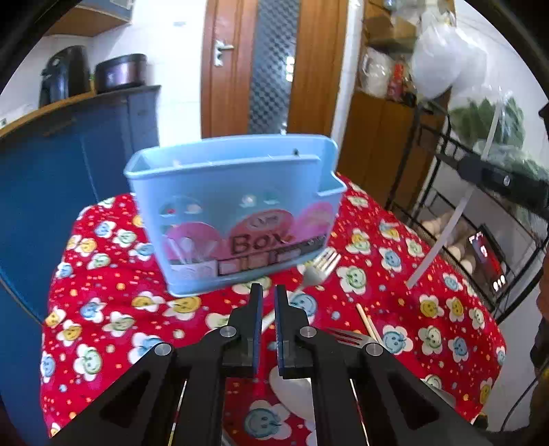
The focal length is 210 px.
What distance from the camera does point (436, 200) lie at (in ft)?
1.709

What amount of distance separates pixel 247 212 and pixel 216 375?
123 mm

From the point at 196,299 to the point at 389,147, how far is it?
1007mm

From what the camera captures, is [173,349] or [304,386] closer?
[173,349]

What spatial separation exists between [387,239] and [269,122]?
1.224 m

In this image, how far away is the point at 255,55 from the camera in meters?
0.923

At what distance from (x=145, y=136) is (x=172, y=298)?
1.121 metres

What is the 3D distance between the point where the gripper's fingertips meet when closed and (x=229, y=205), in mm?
68

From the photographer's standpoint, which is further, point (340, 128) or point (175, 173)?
point (340, 128)

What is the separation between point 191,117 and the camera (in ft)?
3.689

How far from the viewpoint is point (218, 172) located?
135mm

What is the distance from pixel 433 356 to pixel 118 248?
0.418 metres

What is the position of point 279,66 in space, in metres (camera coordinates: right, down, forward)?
(0.058, -1.030, 0.990)

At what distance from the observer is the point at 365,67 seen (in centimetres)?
82.8

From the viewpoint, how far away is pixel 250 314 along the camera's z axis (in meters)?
0.094

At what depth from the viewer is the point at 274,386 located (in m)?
0.136

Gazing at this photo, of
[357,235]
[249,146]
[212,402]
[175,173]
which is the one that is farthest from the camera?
[357,235]

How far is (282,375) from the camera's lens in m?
0.068

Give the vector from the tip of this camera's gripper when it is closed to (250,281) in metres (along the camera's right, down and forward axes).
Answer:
(-0.020, 0.013, 0.083)

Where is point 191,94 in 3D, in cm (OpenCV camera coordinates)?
(-47.9, -86.2, 102.4)

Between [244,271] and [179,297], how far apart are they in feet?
0.255

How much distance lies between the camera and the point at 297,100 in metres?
1.147

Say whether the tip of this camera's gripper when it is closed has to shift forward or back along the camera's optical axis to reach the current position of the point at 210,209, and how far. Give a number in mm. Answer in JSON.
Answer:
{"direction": "forward", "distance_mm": 20}

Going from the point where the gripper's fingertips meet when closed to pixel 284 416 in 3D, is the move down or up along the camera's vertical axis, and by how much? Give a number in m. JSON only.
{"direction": "down", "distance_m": 0.107}

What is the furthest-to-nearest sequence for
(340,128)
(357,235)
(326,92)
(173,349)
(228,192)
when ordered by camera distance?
(340,128), (326,92), (357,235), (228,192), (173,349)

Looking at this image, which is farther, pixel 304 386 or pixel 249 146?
pixel 249 146

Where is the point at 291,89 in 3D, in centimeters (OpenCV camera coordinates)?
(13.2, -91.1, 109.7)
